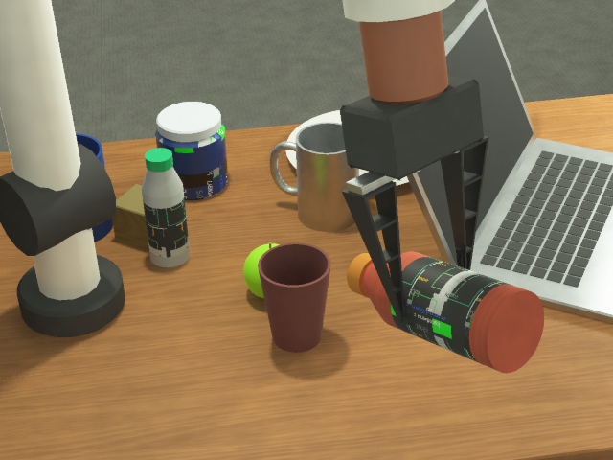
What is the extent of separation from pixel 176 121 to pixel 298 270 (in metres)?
0.299

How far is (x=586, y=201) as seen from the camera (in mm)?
1334

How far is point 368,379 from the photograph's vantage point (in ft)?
3.634

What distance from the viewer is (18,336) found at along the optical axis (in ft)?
3.848

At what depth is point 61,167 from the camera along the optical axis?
108.2 centimetres

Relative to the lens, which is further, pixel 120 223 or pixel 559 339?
pixel 120 223

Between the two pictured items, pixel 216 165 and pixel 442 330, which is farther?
pixel 216 165

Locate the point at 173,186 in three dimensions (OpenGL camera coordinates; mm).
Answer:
(-146, 48, -1215)

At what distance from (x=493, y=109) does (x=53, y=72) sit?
0.573 metres

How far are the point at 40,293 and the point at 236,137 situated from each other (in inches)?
16.72

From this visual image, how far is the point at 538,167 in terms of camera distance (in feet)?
4.595

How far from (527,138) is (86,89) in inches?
83.83

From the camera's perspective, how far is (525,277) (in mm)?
1217

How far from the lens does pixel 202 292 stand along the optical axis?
48.32 inches

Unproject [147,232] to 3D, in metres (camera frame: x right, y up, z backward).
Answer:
(-0.180, -0.003, -1.253)

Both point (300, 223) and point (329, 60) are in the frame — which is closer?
point (300, 223)

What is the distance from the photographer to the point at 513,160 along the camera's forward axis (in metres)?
1.390
